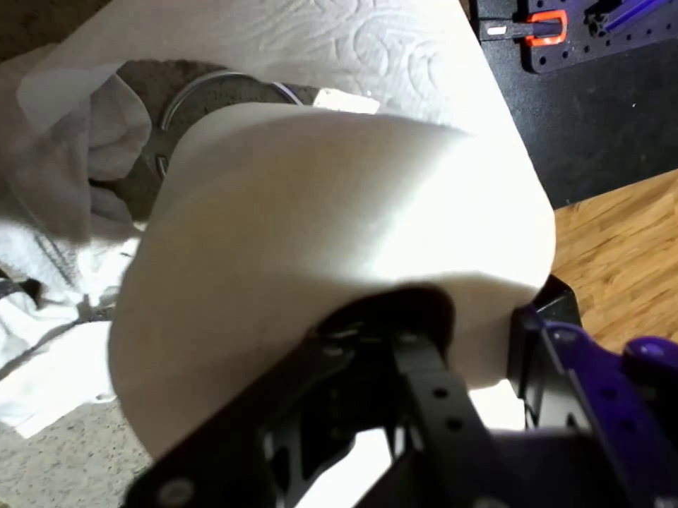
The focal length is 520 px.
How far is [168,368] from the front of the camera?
0.453 ft

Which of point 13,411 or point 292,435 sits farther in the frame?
point 13,411

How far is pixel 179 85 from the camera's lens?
1.351ft

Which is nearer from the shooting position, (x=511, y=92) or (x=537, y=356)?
(x=537, y=356)

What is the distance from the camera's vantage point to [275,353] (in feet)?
0.452

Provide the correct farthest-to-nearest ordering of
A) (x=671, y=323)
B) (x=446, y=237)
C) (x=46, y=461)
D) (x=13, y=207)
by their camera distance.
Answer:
(x=671, y=323), (x=46, y=461), (x=13, y=207), (x=446, y=237)

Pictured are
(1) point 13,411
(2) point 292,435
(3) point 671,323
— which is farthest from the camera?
(3) point 671,323

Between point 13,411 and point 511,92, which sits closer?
point 13,411

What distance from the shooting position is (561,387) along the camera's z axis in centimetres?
11.0

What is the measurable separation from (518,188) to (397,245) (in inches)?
1.28

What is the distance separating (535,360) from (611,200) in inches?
70.63

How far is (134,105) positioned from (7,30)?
0.310 feet

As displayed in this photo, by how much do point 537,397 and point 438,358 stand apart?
0.112 ft

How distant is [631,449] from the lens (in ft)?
0.268

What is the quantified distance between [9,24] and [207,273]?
350 mm

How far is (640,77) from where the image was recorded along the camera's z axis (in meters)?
0.542

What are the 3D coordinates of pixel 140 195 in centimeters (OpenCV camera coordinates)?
(-16.2, -4.8, 43.0)

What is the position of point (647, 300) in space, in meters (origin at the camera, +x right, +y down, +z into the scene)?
(1.176, 0.179, 1.929)

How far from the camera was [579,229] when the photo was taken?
169.8cm

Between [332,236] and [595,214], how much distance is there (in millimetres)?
1793

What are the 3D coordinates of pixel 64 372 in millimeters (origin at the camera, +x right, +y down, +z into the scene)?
(-215, 93, 416)

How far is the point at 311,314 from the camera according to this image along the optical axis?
0.435 feet

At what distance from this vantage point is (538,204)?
127mm
